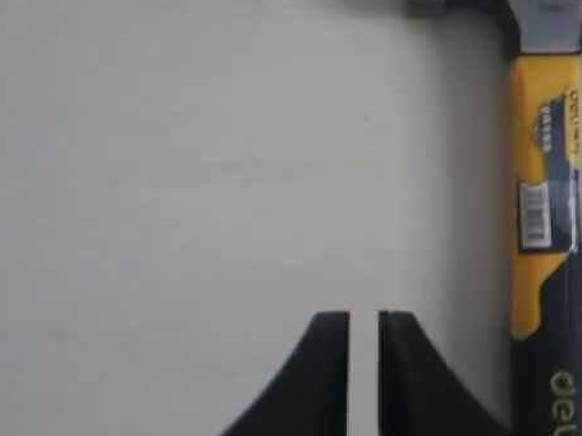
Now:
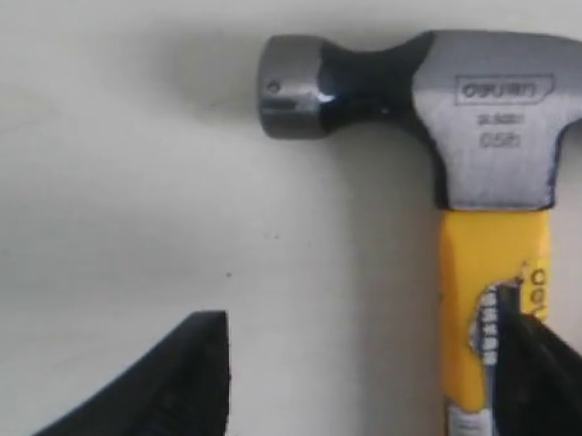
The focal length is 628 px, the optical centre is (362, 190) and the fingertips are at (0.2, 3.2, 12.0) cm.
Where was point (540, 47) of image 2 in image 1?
out of view
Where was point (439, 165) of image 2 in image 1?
[510, 31]
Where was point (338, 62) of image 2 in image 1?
out of view
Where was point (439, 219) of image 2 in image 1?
[509, 67]
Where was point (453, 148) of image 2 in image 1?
[524, 14]
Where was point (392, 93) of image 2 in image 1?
out of view
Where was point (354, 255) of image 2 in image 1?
[449, 105]
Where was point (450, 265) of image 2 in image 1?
[521, 88]
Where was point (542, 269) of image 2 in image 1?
[576, 90]
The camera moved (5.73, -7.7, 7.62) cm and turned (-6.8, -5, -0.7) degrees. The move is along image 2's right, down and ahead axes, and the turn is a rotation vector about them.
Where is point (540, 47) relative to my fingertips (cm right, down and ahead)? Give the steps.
Same point in image 1: out of view, so can't triangulate
Depth: about 12.5 cm
Right of the camera = (x - centre x) * depth / focal length = (540 - 362) * 12.5 / 628 = 3.5 cm
Down from the camera = (y - centre y) * depth / focal length = (47 - 190) * 12.5 / 628 = -2.8 cm
Offset = (right, down, depth) - fingertips = (3.5, -2.8, 12.5) - (0.2, 3.2, 12.0) = (3.3, -6.0, 0.5) cm
If I closed now, would that point be between the fingertips? no
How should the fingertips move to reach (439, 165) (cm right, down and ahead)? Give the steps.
Same point in image 1: (510, 31)
Lens distortion: small
Corrected for the turn = (510, 31) rotated by (6.8, 5, 0.7) degrees = (579, -54)
Shift in y = -54 - 165 = -219 px
Pixels from centre = -54 - 190 = -244 px
Depth = (focal length * move down - pixels from centre * move ahead) / shift = (628 * (-7.7) - (-244) * 7.62) / (-219) = (-4835.6 - (-1859.28)) / (-219) = -2976.32 / (-219) = 13.6 cm
Right of the camera = (x - centre x) * depth / focal length = (439 - 362) * 13.6 / 628 = 1.7 cm
Down from the camera = (y - centre y) * depth / focal length = (165 - 190) * 13.6 / 628 = -0.5 cm
Offset = (right, down, depth) - fingertips = (1.7, -0.5, 13.6) - (0.2, 3.2, 12.0) = (1.5, -3.7, 1.6) cm
If I closed now, would that point be between the fingertips? no
